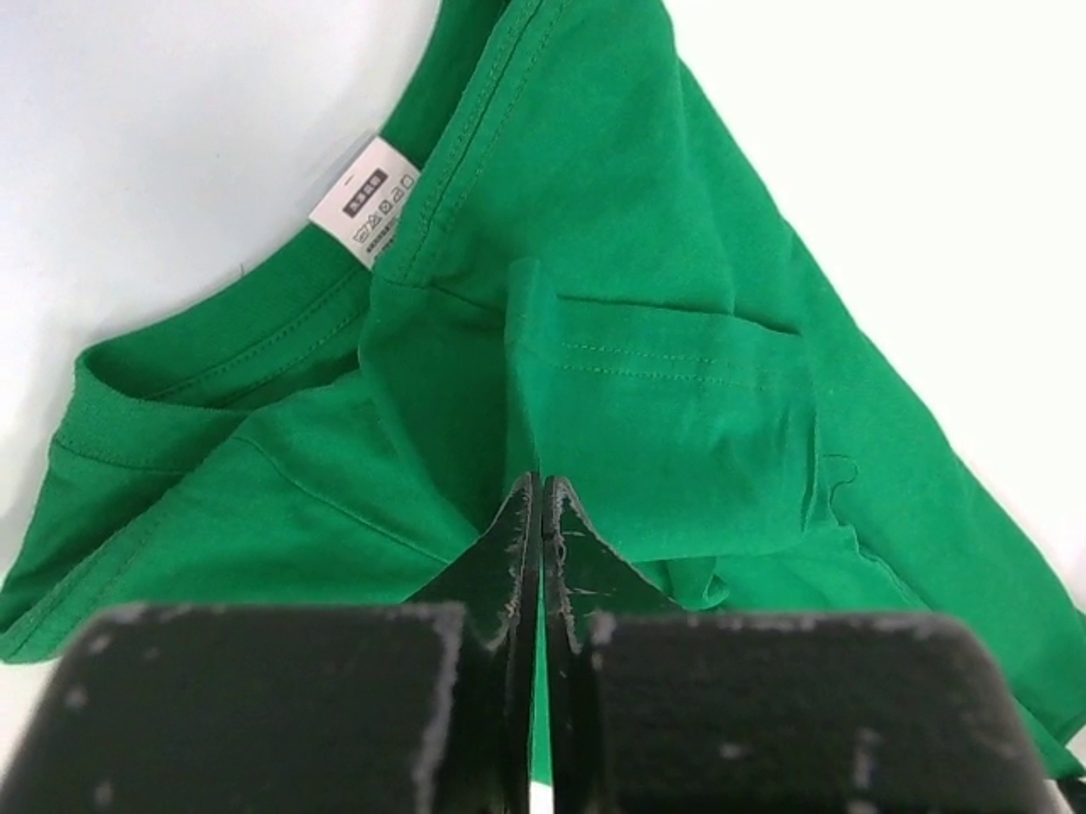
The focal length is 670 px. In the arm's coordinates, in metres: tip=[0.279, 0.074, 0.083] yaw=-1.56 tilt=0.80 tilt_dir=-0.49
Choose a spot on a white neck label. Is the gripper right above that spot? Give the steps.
White neck label: at (370, 202)
Going straight down, the gripper lands at: (460, 438)
Error right in the image ≈ -0.019 m
Error up in the image ≈ 0.069 m
Image right, in the arm's axes = (cos(yaw), sin(yaw)) = (cos(-1.56), sin(-1.56)) = (0.011, -1.000)
Image up, in the arm's axes = (-sin(yaw), cos(yaw)) = (1.000, 0.011)
Move = error right × image right + error up × image up = -0.019 × (0.011, -1.000) + 0.069 × (1.000, 0.011) = (0.069, 0.020) m
New position = tip + move = (0.279, 0.074) + (0.069, 0.020) = (0.348, 0.094) m
Length of the move = √(0.069² + 0.020²) = 0.072 m
Lined up (within 0.02 m)? 0.072 ≥ 0.02, so no
